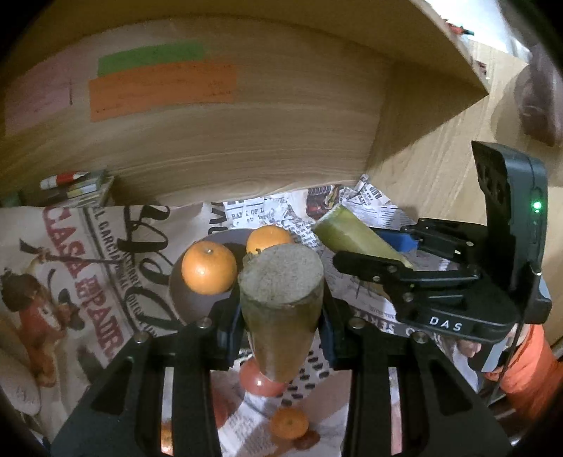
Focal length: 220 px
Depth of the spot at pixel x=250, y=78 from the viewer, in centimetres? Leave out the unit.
24.9
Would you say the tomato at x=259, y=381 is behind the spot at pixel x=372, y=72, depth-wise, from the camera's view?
Nope.
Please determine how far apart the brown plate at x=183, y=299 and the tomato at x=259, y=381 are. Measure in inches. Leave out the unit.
5.1
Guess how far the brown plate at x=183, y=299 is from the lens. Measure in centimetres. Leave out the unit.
22.3
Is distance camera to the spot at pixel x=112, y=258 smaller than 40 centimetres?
Yep.
